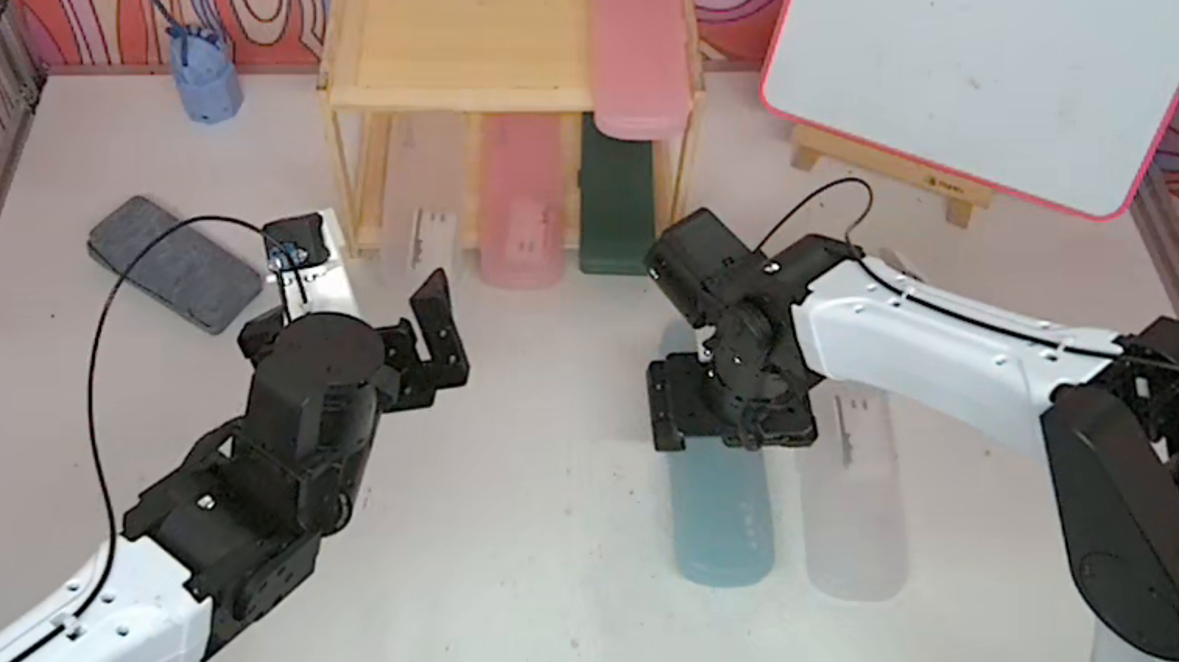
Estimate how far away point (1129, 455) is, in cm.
49.3
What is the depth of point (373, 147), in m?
1.136
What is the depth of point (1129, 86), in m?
0.989
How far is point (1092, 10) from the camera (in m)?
0.959
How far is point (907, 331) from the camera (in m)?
0.607
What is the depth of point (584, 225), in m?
1.052
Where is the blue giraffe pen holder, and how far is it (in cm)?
(209, 84), 114.7 cm
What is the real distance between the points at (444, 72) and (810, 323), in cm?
40.1
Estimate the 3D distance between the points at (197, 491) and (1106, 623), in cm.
45.1
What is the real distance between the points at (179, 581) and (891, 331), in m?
0.385
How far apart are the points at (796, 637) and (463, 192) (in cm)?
47.8
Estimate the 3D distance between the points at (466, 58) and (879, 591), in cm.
53.2
